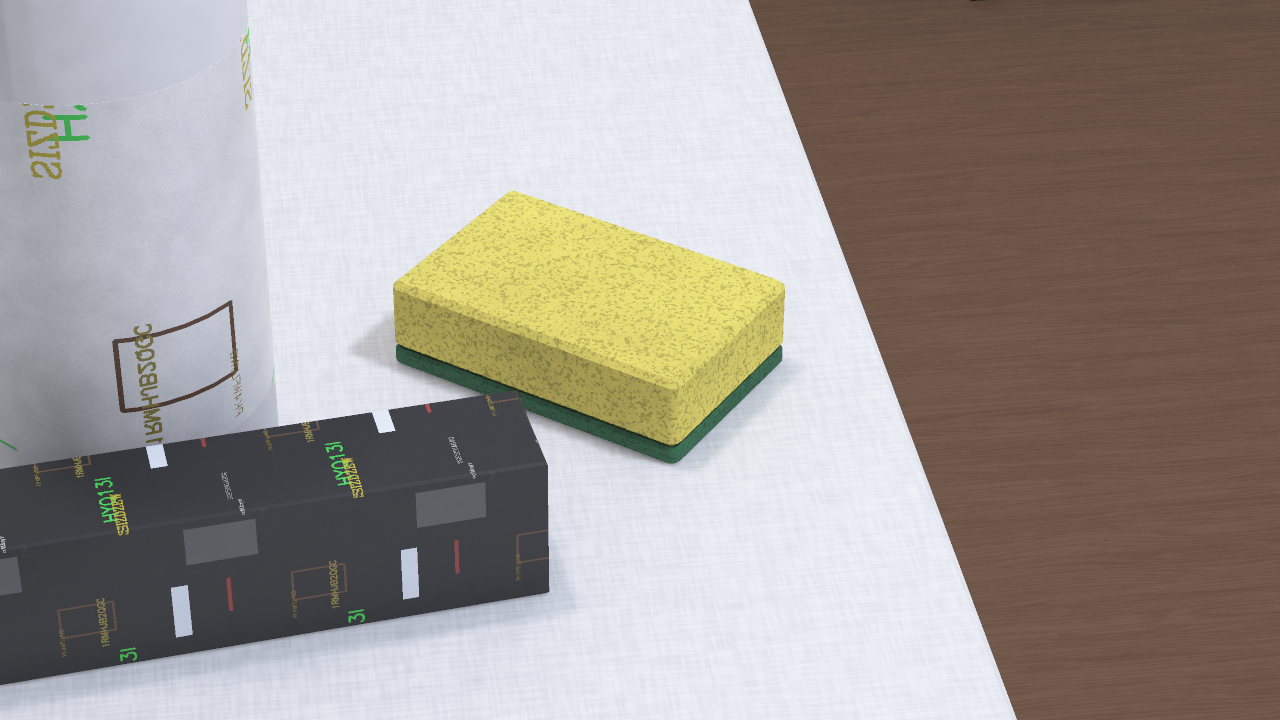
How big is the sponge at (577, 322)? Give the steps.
Real span ≈ 11.3 cm
Endpoints: (414, 267), (758, 383)
Span in pixels = √((758 − 414)² + (383 − 267)²) = 363 px
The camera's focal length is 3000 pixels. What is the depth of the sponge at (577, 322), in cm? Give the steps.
Distance = focal length × real span / span in pixels = 3000 × 11.3 / 363 = 93.4 cm
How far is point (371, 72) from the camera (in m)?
1.096
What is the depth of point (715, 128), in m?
1.064
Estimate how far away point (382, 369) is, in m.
0.940
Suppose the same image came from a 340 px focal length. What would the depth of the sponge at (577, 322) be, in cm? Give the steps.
Distance = focal length × real span / span in pixels = 340 × 11.3 / 363 = 10.6 cm
